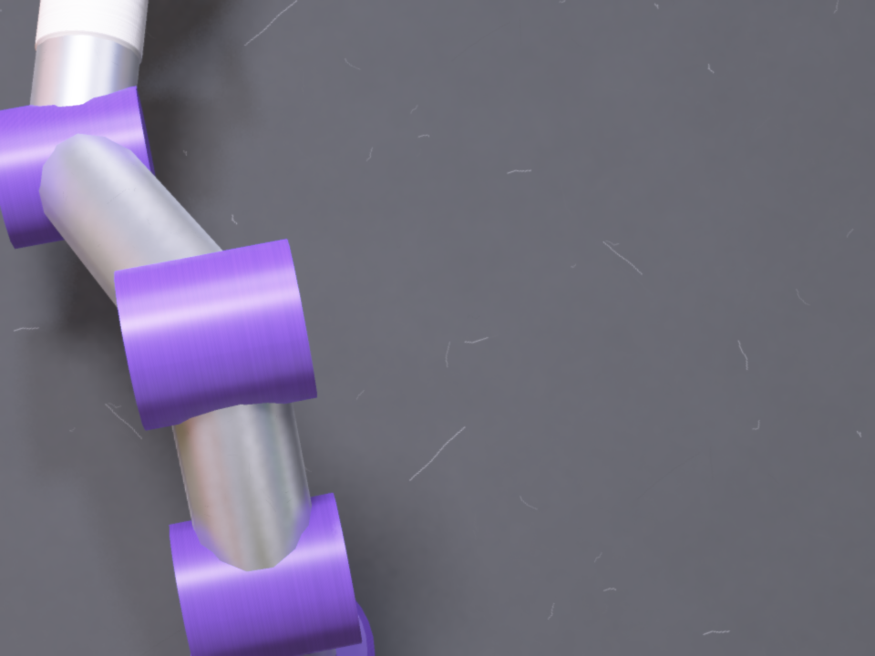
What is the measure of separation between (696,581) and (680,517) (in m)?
0.041

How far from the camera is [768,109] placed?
1499mm

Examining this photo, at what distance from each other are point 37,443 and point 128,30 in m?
0.258

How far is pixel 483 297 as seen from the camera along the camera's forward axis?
144.3 cm

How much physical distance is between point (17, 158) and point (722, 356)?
1.461 ft

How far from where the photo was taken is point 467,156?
1487mm

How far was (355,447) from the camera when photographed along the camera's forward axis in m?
1.401

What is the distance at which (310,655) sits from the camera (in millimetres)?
1239

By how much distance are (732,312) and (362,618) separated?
310 millimetres

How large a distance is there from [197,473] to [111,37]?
315 millimetres

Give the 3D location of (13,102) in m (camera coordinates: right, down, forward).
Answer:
(-0.277, -0.147, 1.507)

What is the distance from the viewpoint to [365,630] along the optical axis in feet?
4.319

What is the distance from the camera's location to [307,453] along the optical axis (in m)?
1.400

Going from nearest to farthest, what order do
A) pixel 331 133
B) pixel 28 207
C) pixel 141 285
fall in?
pixel 141 285 → pixel 28 207 → pixel 331 133

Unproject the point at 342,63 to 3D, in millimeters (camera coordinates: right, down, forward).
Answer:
(-63, -174, 1517)

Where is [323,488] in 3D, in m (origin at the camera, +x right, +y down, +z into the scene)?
(-0.069, 0.097, 1.390)

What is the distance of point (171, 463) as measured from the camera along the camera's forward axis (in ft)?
4.586

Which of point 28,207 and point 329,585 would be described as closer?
point 329,585

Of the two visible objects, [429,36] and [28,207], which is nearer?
[28,207]

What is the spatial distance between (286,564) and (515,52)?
482 millimetres

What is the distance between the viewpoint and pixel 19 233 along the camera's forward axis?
51.90 inches

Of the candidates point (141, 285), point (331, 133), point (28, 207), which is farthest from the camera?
point (331, 133)
